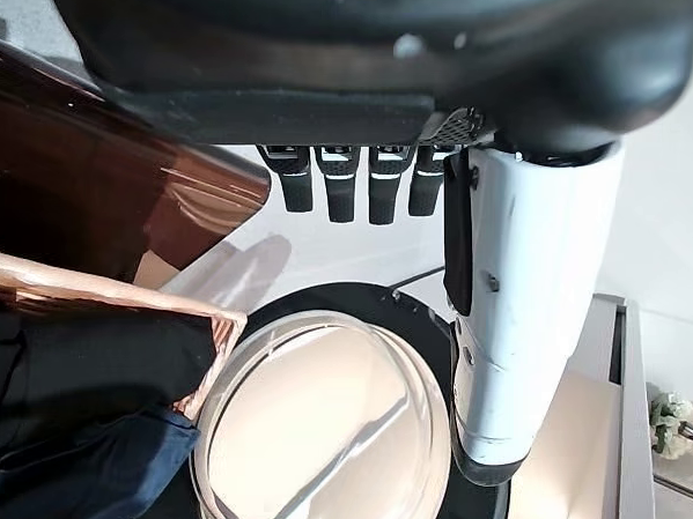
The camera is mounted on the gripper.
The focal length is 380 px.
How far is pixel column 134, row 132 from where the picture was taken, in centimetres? Roughly 29.7 centimetres.
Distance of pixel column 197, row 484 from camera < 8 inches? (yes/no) No.
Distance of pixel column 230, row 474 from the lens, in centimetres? Roughly 44.2 centimetres.
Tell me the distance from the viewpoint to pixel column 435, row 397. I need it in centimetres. Roughly 39.2 centimetres.
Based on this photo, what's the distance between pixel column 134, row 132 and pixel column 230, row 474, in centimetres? Roughly 37.1 centimetres.
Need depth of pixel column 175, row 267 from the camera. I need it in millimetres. Roughly 465 millimetres.
